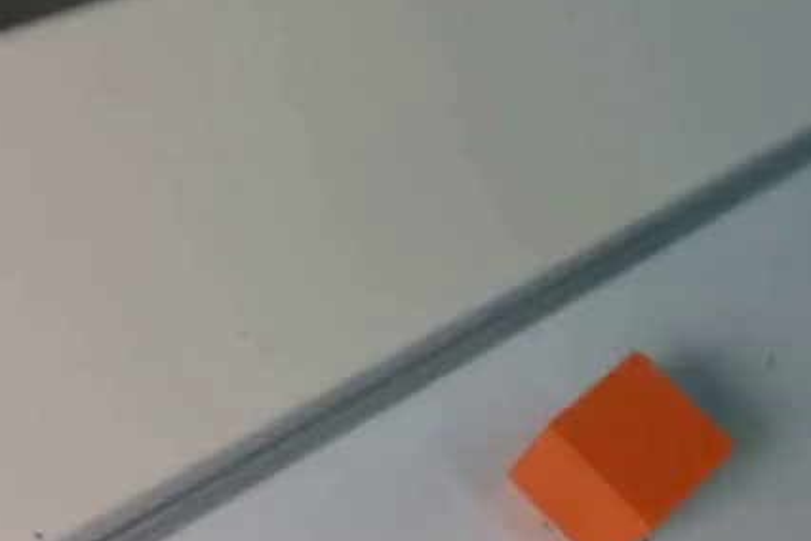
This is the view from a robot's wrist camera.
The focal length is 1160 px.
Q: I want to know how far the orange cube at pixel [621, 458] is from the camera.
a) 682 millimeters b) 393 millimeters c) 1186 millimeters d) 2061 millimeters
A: b
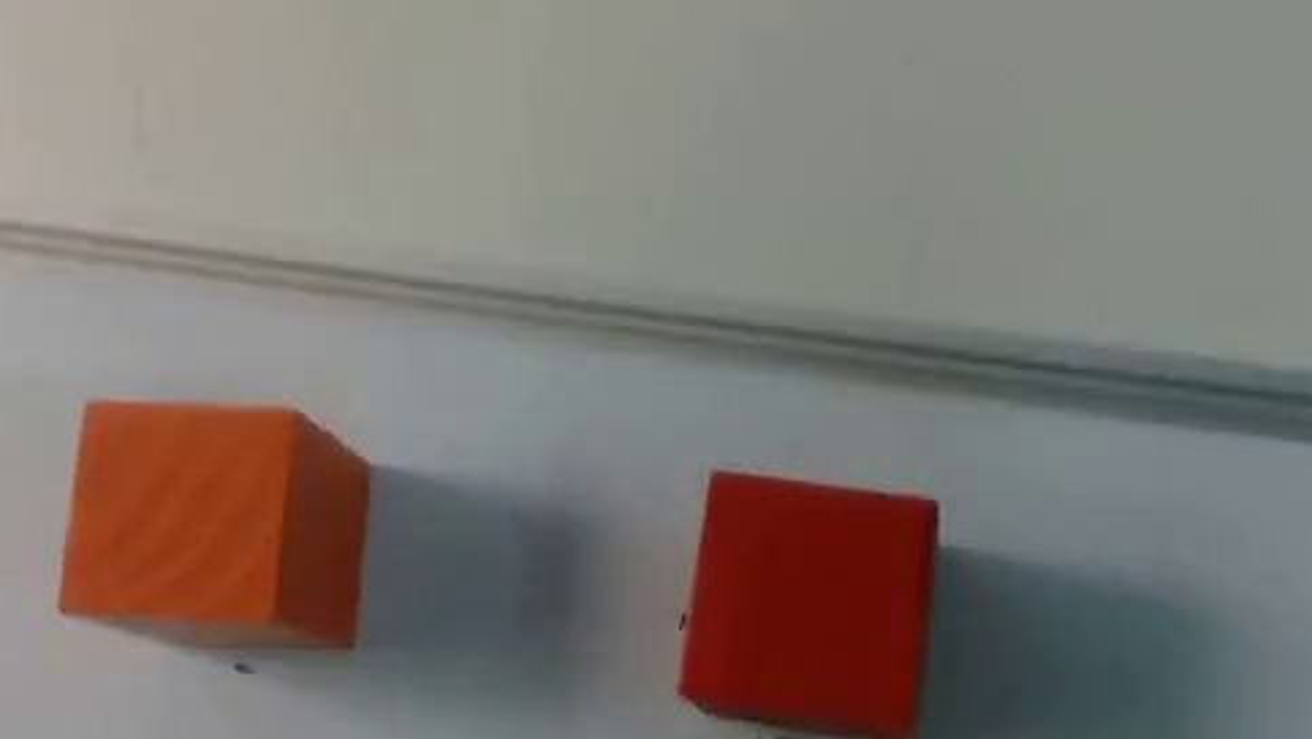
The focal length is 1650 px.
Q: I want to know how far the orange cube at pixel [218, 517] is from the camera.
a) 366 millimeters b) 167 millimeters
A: a
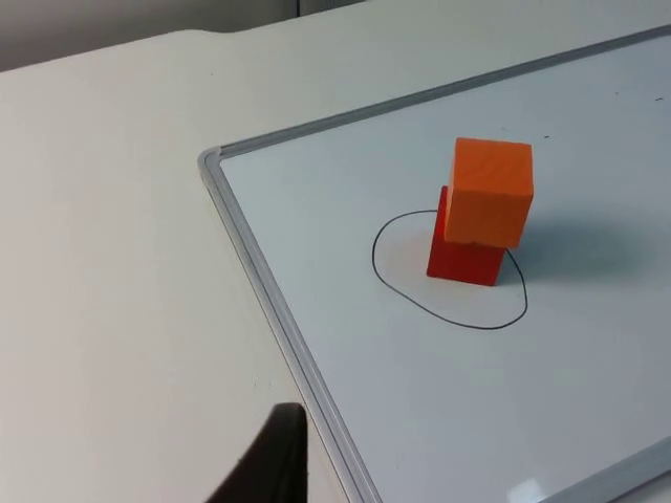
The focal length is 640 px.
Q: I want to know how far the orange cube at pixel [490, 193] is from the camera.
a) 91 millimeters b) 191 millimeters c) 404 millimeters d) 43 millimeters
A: c
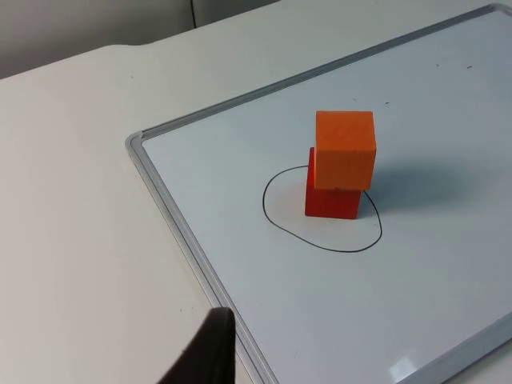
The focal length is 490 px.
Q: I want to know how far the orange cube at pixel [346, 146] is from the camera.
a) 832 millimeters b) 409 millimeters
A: b
